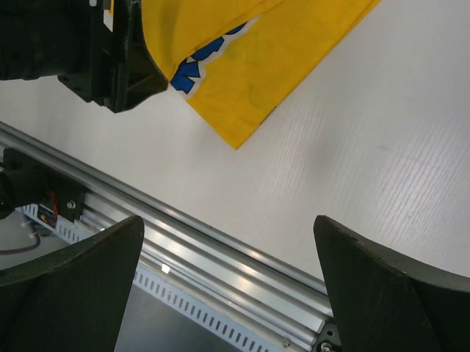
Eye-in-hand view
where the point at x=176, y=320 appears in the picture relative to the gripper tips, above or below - below
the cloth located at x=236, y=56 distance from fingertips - 249 mm
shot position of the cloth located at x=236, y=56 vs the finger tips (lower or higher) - higher
